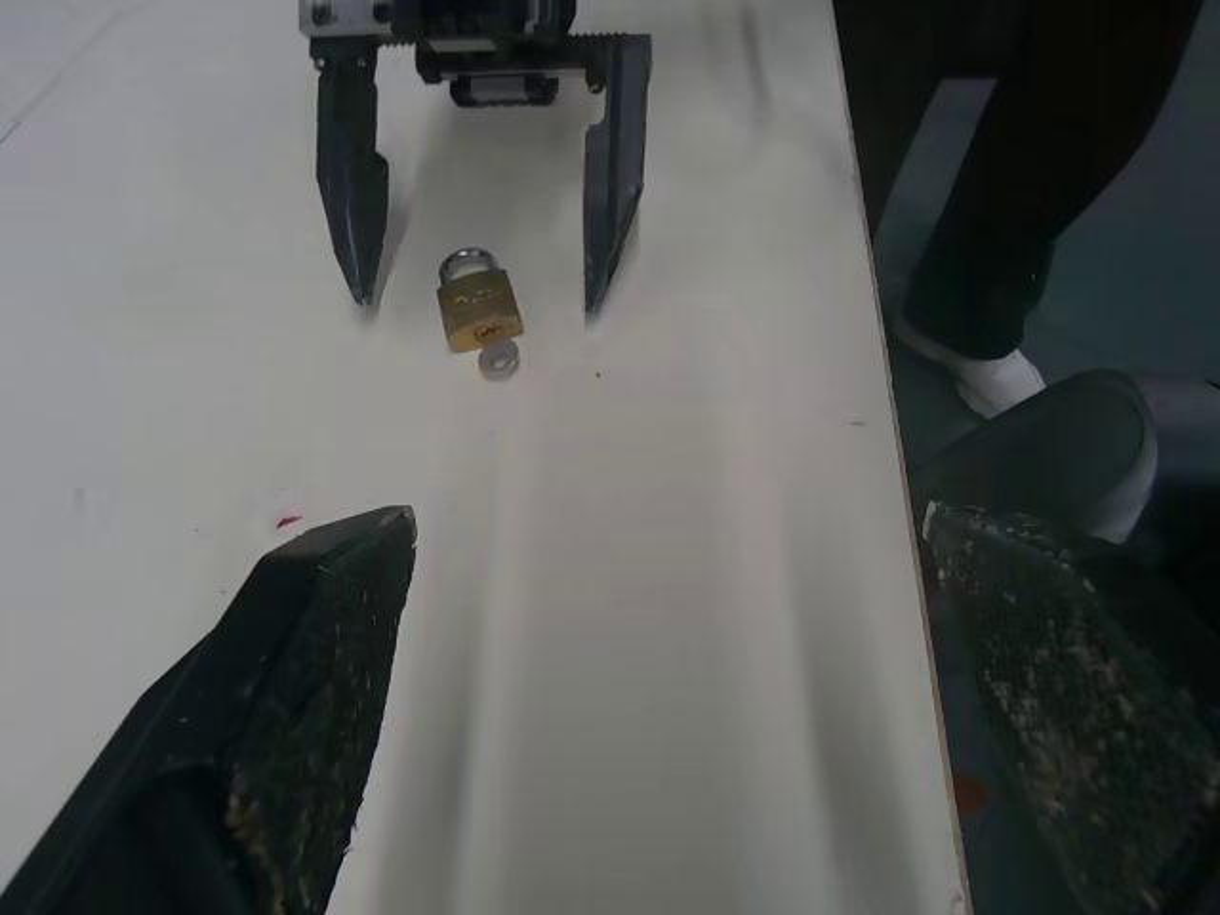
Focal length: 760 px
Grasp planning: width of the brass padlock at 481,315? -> 0.022 m.
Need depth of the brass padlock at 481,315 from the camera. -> 0.227 m.
